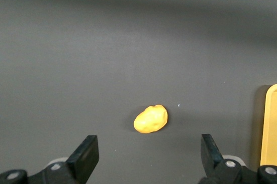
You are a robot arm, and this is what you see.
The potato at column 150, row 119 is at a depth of 496 millimetres.
